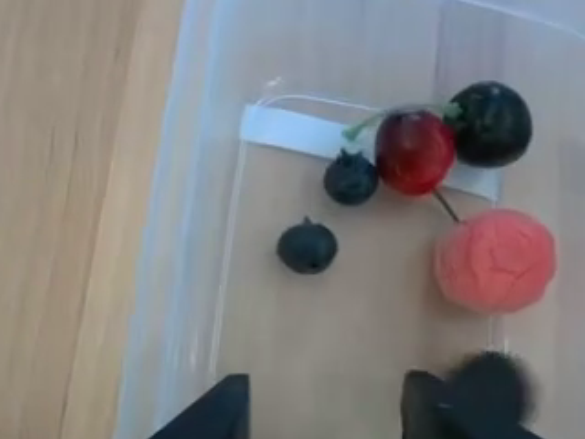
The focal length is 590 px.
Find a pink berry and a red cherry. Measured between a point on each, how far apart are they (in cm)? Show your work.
Pink berry: at (494, 262), depth ≈ 15.7 cm
Red cherry: at (415, 150), depth ≈ 16.0 cm
Difference in the image plane ≈ 3.6 cm
Depth difference = 16.0 − 15.7 = 0.3 cm
Straight-line distance = √(difference in the image plane² + depth difference²) = √(3.6² + 0.3²) = 3.6 cm
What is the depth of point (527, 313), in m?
0.180
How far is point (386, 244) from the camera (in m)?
0.174
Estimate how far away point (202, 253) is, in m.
0.162
